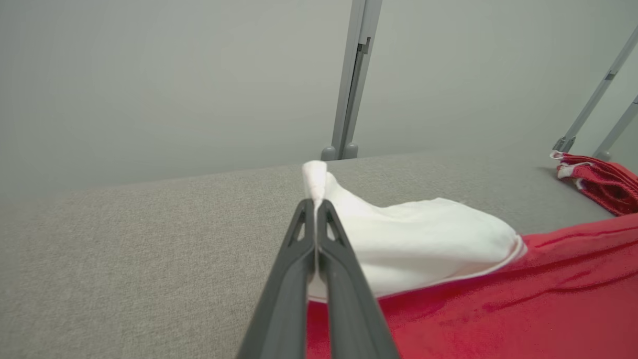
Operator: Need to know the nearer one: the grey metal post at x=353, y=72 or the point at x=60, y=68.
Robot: point at x=60, y=68
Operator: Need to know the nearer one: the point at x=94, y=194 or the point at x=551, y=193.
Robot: point at x=94, y=194
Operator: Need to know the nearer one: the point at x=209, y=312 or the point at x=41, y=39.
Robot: point at x=209, y=312
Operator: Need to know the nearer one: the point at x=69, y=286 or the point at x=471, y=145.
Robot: point at x=69, y=286
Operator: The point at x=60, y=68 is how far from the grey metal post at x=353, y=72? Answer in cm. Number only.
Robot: 55.3
